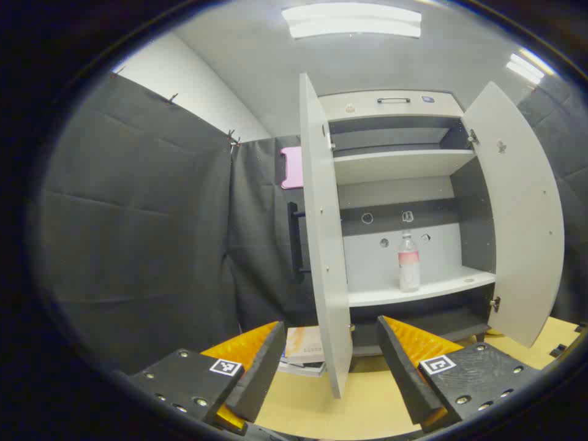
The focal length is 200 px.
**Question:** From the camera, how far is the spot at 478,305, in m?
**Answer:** I'd estimate 0.412 m.

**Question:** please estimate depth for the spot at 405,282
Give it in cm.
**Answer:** It's 53.8 cm away.

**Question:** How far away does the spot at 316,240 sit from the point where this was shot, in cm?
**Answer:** Around 28.8 cm.

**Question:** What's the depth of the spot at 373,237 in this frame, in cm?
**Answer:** 79.1 cm or so.

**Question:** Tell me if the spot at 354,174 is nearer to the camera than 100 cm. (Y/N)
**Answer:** Y.

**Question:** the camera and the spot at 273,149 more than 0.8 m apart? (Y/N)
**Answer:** Y.

